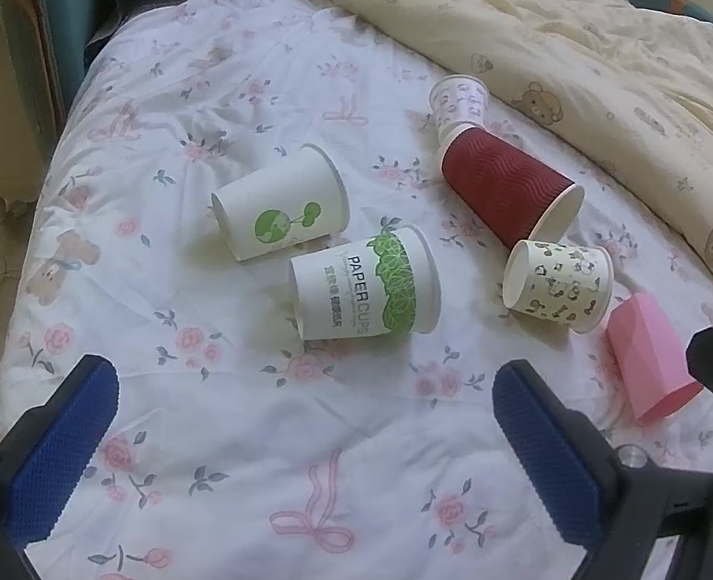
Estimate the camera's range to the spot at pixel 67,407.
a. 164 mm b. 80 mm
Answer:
b
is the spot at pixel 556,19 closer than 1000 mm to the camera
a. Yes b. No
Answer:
a
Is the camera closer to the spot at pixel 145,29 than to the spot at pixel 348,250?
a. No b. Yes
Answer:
a
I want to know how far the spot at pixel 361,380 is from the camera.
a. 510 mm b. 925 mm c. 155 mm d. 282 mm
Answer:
d
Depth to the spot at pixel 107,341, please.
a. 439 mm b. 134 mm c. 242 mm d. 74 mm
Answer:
c
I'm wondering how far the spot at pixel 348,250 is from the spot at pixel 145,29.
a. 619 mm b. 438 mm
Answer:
b
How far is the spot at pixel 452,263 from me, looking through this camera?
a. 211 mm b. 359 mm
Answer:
b
